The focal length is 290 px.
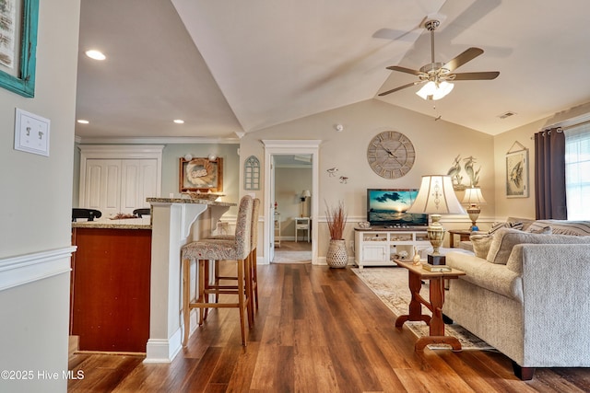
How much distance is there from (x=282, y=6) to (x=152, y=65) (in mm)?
1370

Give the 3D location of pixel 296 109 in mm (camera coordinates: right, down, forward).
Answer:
(23, -1442, 4781)

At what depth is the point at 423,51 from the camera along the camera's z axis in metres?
3.68

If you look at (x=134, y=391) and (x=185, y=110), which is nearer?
(x=134, y=391)

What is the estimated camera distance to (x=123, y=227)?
1.96 m

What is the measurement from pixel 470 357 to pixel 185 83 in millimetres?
3574

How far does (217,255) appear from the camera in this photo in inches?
84.2

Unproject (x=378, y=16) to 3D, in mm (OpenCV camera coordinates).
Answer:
(794, -1719, 2732)

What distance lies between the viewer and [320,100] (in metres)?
4.66

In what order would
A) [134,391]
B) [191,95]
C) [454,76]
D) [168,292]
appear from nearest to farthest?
1. [134,391]
2. [168,292]
3. [454,76]
4. [191,95]

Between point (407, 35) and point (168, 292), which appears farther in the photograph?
point (407, 35)

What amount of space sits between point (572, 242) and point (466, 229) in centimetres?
383

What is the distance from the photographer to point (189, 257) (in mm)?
2125

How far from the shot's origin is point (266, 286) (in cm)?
370

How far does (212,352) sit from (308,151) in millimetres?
3785

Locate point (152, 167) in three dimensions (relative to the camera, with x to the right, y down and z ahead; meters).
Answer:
(-2.92, -0.61, 5.90)

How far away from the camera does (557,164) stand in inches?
158

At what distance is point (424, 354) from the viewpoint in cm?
201

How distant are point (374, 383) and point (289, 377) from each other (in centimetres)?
50

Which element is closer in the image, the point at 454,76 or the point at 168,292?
the point at 168,292

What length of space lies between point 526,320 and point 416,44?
10.5 ft

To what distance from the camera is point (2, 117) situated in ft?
2.44

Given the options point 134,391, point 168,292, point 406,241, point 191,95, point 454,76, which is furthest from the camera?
point 406,241
